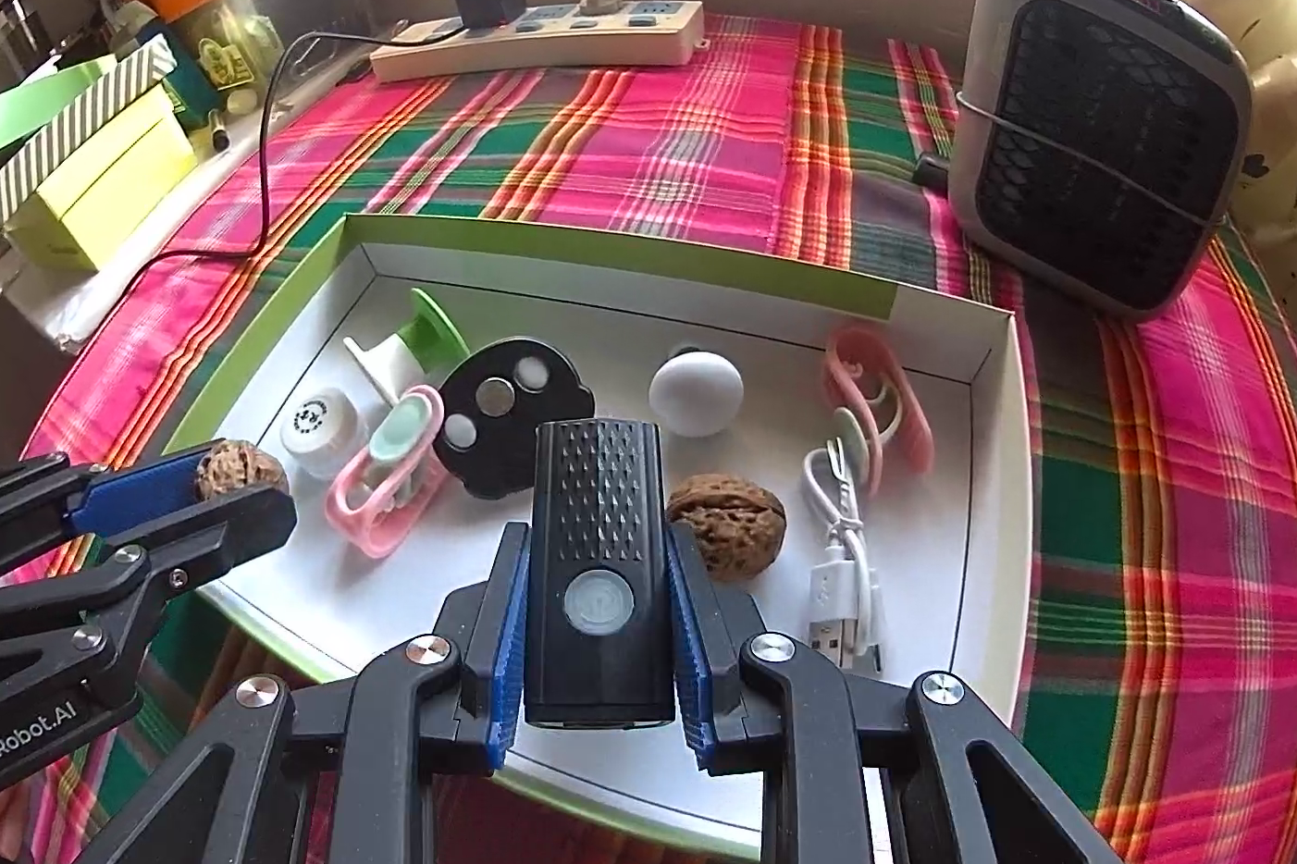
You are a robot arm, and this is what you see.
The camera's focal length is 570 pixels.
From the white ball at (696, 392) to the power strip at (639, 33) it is twenty-seven centimetres.
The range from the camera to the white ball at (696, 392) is fifteen centimetres.
